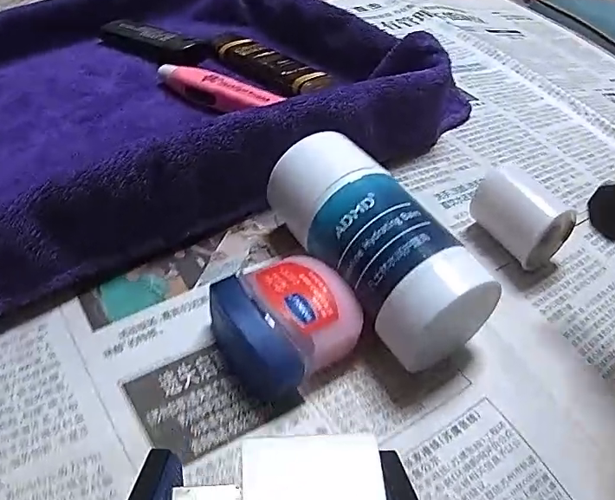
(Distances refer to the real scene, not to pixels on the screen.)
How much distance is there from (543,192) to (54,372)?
172 millimetres

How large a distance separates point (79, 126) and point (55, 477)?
163 mm

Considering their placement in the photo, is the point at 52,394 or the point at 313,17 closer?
the point at 52,394

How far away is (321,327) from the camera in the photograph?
0.450 ft

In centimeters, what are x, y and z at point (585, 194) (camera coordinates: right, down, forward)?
(13.5, -3.1, 23.4)

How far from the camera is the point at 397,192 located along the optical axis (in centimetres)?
15.3

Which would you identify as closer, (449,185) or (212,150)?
(212,150)

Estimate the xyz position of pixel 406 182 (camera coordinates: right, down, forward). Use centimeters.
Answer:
(4.1, -2.8, 21.8)

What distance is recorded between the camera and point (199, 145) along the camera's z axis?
0.537 feet

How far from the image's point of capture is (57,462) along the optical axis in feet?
0.386

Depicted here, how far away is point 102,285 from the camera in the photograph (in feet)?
0.530

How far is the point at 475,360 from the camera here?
0.511 ft

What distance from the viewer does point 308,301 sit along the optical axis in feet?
0.460

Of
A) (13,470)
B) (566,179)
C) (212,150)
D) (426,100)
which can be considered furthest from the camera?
(566,179)

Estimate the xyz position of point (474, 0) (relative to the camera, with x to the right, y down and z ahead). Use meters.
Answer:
(0.165, -0.250, 0.469)

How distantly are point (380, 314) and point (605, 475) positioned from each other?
0.277 ft

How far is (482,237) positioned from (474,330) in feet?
0.196

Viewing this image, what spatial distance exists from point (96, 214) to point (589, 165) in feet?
0.789

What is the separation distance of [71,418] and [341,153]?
4.35 inches

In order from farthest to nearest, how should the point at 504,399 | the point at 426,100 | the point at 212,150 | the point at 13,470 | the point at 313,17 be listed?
1. the point at 313,17
2. the point at 426,100
3. the point at 212,150
4. the point at 504,399
5. the point at 13,470

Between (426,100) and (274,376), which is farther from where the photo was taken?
(426,100)

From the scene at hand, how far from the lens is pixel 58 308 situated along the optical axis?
154 mm

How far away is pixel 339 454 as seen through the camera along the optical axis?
0.330ft
